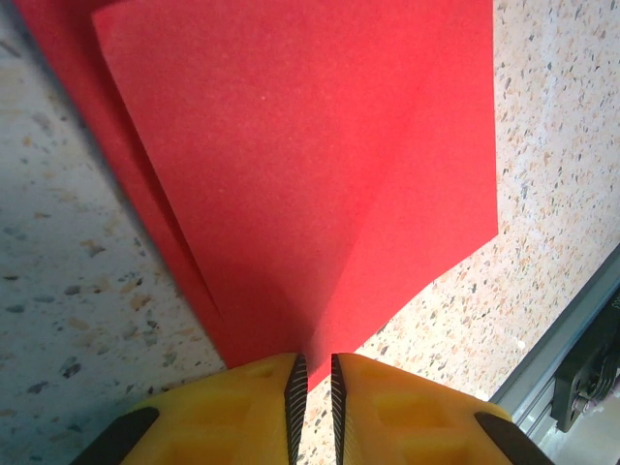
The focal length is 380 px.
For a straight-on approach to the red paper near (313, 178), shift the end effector 0.001 m to the left and 0.047 m up.
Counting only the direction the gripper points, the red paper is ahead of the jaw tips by 0.008 m.
